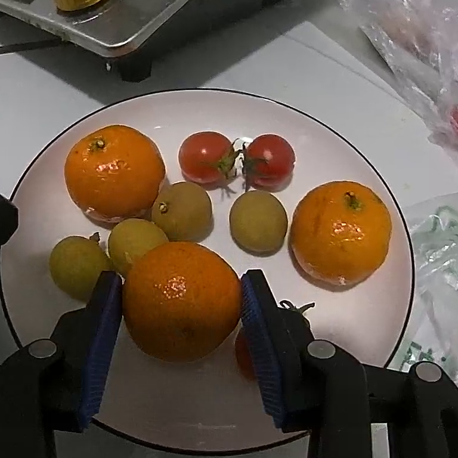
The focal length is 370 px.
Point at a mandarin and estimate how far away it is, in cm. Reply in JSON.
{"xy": [114, 171], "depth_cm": 14.7}
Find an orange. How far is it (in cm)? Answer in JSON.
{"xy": [180, 292], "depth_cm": 10.4}
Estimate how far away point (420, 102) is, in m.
0.26
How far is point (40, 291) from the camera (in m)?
0.14
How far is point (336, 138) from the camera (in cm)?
18.0
